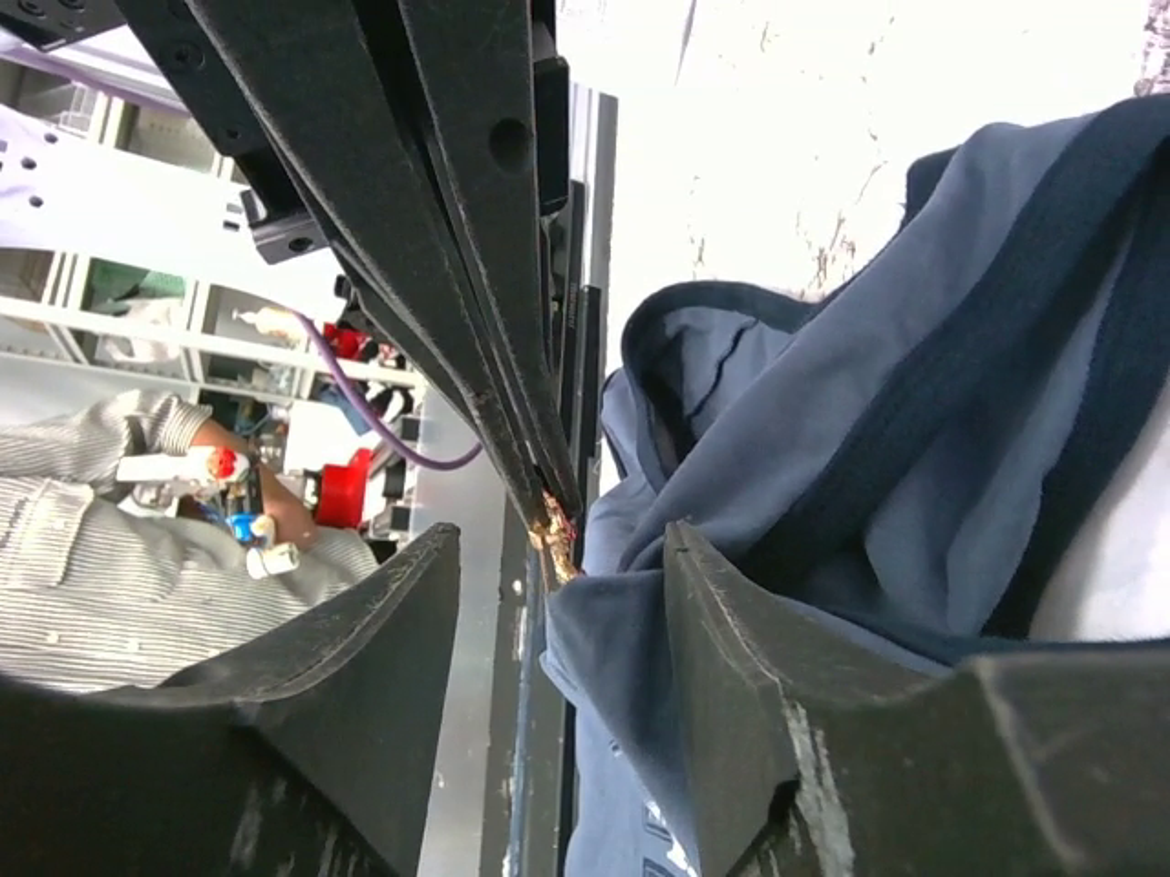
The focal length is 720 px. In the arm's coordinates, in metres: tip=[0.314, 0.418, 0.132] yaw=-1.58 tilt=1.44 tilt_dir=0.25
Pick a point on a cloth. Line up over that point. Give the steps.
Cloth: pixel (733, 474)
Where the gripper would land: (564, 537)
Error right in the picture ≈ 0.015 m
Error up in the picture ≈ 0.015 m
Picture right, in the arm's axes = (cos(yaw), sin(yaw)) = (cos(-1.58), sin(-1.58)) = (-0.009, -1.000)
Picture up, in the arm's axes = (-sin(yaw), cos(yaw)) = (1.000, -0.009)
Move = error right × picture right + error up × picture up = 0.015 × (-0.009, -1.000) + 0.015 × (1.000, -0.009) = (0.015, -0.015) m
New position = tip + move = (0.314, 0.418) + (0.015, -0.015) = (0.329, 0.403) m
Length of the move = √(0.015² + (-0.015)²) = 0.021 m
Lined up already (within 0.02 m)? 0.021 ≥ 0.02, so no
